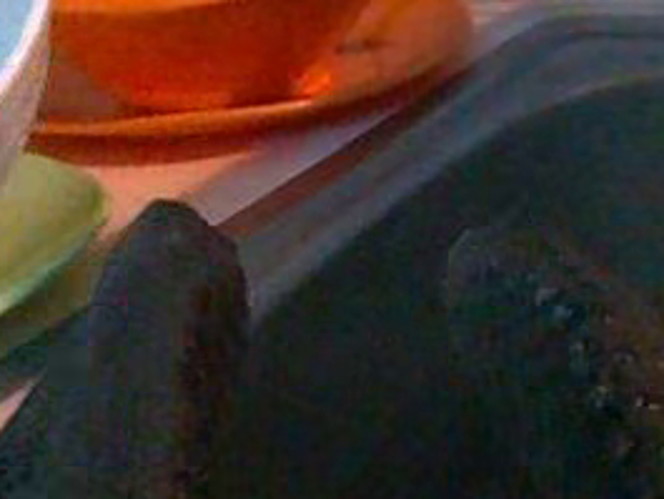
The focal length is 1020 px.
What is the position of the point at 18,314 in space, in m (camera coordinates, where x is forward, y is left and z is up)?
(0.255, 0.081, -0.017)

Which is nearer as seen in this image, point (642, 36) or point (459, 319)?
point (459, 319)

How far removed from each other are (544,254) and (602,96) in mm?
313

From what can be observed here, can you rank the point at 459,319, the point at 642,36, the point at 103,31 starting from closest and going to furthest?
the point at 459,319 → the point at 103,31 → the point at 642,36

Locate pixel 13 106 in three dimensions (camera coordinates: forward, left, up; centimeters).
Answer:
(23.2, 7.6, 3.4)

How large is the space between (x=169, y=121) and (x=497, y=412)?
0.923ft

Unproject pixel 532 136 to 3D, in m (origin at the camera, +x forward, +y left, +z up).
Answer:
(0.372, -0.073, 0.042)

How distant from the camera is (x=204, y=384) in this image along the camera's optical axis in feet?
0.24

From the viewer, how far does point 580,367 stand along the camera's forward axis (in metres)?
0.08

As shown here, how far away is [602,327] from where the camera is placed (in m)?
0.08

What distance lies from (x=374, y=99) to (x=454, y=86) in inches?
1.30

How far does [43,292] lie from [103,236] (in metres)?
0.04

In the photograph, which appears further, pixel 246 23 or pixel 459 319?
pixel 246 23

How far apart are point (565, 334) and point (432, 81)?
0.33 metres

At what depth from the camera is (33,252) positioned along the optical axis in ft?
0.87

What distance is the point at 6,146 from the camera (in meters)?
0.24

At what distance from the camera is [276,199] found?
0.32m

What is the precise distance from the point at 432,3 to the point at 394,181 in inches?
5.41

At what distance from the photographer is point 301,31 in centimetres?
36.7

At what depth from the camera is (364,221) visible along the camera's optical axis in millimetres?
307

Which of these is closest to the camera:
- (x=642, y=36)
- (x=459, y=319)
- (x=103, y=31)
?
(x=459, y=319)

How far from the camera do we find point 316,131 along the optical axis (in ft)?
1.21
